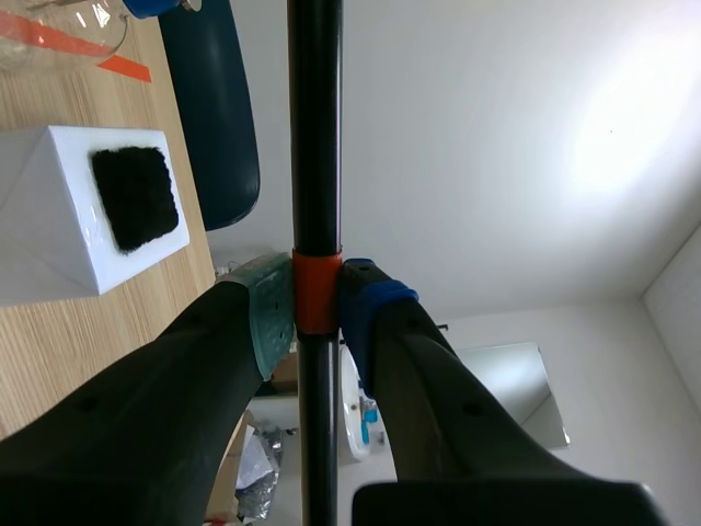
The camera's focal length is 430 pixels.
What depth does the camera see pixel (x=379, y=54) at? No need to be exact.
132 centimetres
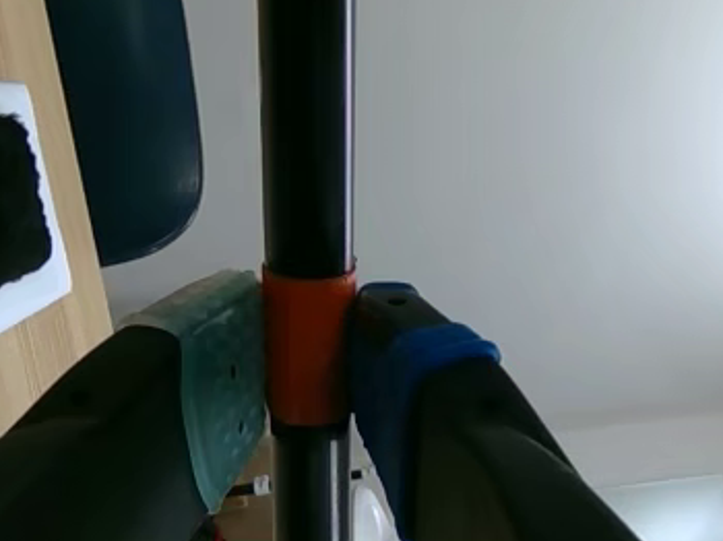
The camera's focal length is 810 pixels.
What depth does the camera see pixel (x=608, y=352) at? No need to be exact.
231 centimetres
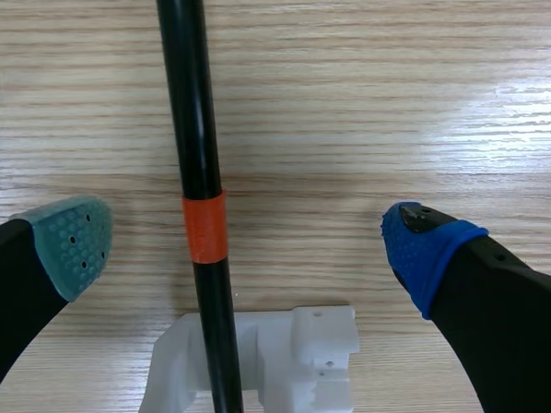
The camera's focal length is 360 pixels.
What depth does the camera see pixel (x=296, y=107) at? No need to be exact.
12 centimetres
